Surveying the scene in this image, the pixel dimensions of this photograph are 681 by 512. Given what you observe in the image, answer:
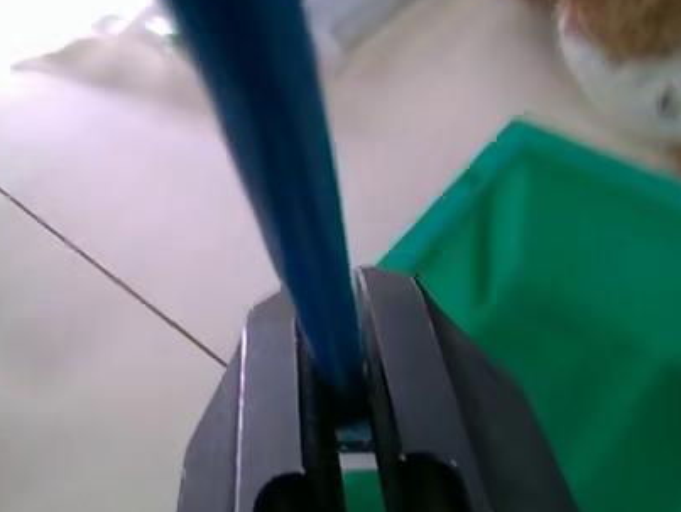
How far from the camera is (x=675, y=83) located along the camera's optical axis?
28.2 centimetres

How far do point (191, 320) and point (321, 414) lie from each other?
0.262 metres

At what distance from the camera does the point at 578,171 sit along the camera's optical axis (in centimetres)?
23.9

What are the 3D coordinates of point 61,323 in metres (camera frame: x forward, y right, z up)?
(0.332, -0.144, -0.035)

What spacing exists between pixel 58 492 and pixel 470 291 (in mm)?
192

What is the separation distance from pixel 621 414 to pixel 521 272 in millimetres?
67

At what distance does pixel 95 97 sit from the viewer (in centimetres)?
45.2

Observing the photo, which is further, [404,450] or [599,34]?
[599,34]

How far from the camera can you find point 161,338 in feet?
1.047

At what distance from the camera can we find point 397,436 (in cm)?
6.4

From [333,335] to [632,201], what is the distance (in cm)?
19.7

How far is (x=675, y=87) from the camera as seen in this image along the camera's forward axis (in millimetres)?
283

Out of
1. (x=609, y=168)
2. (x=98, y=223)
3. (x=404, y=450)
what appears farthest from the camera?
(x=98, y=223)

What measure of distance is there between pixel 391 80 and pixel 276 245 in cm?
36.9

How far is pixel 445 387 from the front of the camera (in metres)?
0.069

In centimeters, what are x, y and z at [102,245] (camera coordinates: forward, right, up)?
(36.3, -13.4, 0.6)

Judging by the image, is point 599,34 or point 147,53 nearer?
point 599,34

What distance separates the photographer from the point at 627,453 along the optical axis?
24.7 cm

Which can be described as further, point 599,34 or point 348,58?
point 348,58

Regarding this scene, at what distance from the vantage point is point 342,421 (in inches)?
2.99

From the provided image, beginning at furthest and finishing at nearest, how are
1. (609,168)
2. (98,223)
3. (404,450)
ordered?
(98,223), (609,168), (404,450)

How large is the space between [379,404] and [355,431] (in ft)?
0.034

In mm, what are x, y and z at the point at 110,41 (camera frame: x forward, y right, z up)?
(492, -174, 162)
